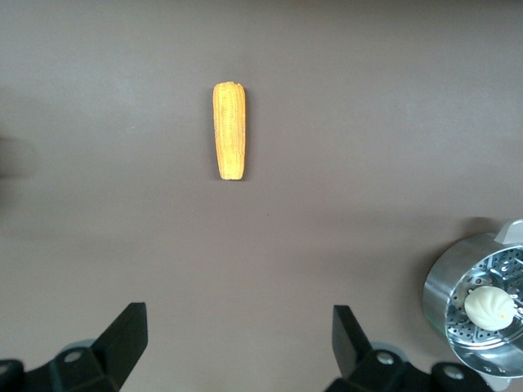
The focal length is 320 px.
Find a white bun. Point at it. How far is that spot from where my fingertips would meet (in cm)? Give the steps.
Where the fingertips would meet: at (242, 312), depth ≈ 16.4 cm
White bun: at (489, 307), depth ≈ 55.4 cm
Ahead = object depth − fingertip depth = 55.4 − 16.4 = 39.0 cm
Right of the fingertips ≈ 41.1 cm
Down from the fingertips ≈ 13.5 cm
Straight-line distance = √(ahead² + right² + down²) = √(39.0² + 41.1² + 13.5²) = 58.2 cm
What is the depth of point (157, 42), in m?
0.515
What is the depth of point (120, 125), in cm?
53.8
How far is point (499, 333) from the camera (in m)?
0.590
